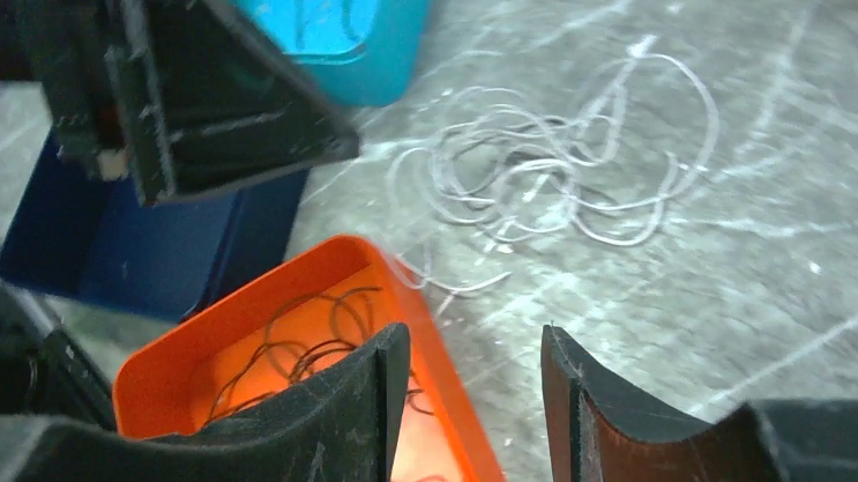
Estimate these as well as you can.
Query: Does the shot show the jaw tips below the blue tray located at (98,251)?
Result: yes
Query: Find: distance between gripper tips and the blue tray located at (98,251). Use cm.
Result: 40.8 cm
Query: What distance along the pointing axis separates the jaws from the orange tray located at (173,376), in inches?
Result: 3.2 in
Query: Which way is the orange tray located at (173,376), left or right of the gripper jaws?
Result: left
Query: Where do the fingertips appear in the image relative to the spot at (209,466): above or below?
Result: above
